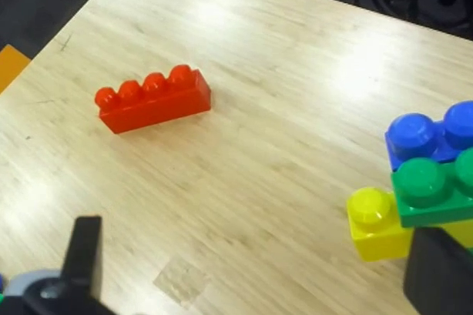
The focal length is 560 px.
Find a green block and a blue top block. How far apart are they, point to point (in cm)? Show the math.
Green block: at (463, 189), depth ≈ 32.4 cm
Blue top block: at (419, 137), depth ≈ 34.3 cm
Difference in the image plane ≈ 3.5 cm
Depth difference = 34.3 − 32.4 = 1.9 cm
Straight-line distance = √(difference in the image plane² + depth difference²) = √(3.5² + 1.9²) = 4.0 cm
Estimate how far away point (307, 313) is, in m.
0.486
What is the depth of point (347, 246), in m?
0.496
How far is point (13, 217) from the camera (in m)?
0.716
